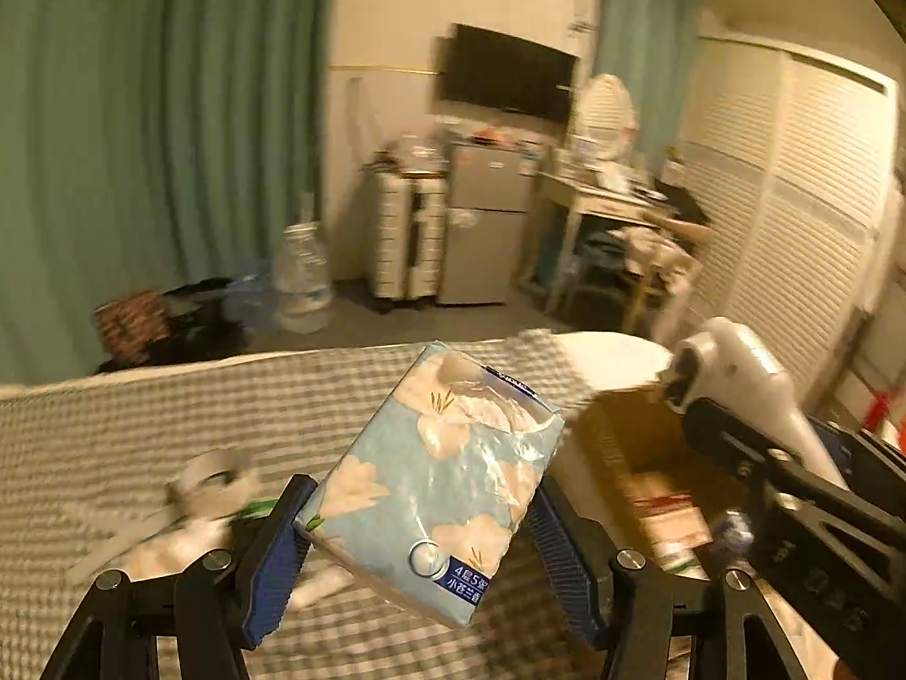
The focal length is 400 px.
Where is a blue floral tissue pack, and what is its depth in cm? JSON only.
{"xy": [421, 507], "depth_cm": 10.0}
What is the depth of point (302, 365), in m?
0.546
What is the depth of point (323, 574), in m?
0.341
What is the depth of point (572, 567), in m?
0.082
